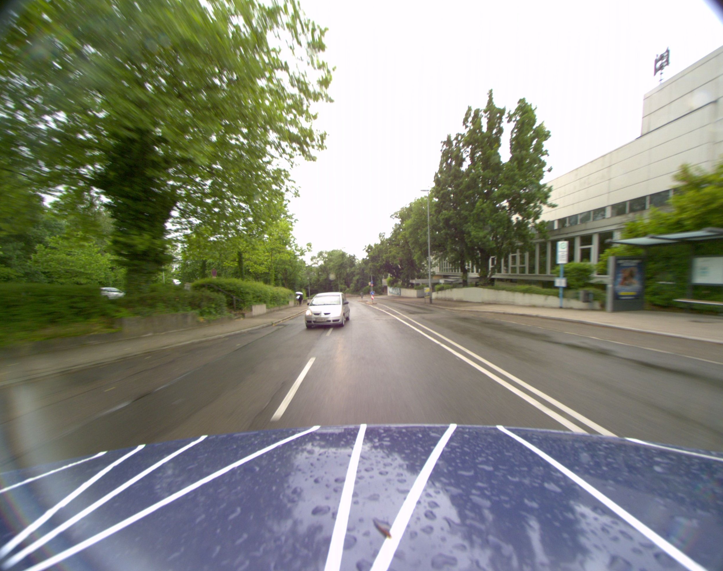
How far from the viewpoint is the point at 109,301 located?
980cm

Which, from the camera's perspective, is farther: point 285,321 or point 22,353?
point 285,321

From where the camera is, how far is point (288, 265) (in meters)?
34.1

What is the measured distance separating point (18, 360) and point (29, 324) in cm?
102

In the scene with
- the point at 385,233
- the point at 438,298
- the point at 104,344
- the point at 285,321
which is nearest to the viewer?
the point at 104,344

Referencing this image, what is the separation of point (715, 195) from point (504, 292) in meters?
11.2

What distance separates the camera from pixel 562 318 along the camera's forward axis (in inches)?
435

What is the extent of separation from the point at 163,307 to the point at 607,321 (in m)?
16.6

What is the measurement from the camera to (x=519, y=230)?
2042cm

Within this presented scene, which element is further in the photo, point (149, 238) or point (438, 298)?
point (438, 298)

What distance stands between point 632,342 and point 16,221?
22.3 metres

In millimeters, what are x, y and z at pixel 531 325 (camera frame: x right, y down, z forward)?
(6804, 1631, 10577)

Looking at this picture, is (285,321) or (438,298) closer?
(285,321)

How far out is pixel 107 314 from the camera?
8.73 m

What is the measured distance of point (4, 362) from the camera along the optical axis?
6175 mm

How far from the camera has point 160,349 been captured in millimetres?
7946

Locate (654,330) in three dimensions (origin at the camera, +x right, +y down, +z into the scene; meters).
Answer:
(8.89, 1.36, 7.95)

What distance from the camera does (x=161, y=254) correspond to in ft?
34.0

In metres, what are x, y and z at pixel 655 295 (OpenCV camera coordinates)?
(13.90, 0.47, 12.44)

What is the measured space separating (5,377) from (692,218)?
63.7ft

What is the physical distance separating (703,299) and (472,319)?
7857 mm

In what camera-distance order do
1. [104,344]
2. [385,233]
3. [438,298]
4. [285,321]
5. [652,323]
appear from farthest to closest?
1. [385,233]
2. [438,298]
3. [285,321]
4. [652,323]
5. [104,344]

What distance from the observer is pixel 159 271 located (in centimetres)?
1025
